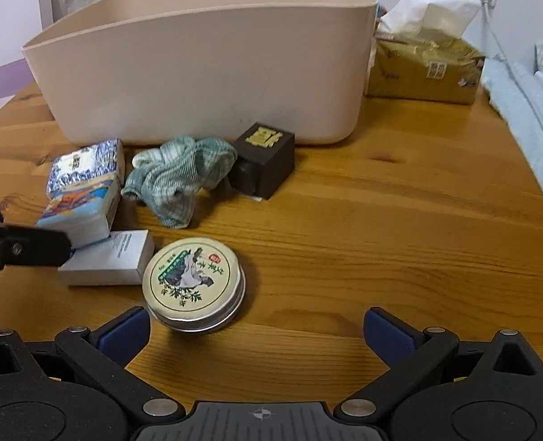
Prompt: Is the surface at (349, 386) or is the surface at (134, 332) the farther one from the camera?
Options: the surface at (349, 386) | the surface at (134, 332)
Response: the surface at (349, 386)

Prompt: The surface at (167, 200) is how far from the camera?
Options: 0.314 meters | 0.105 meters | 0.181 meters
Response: 0.181 meters

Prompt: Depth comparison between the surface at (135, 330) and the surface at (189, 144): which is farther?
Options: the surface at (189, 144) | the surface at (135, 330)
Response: the surface at (189, 144)

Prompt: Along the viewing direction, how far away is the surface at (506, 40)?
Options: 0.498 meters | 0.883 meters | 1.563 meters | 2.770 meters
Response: 0.498 meters

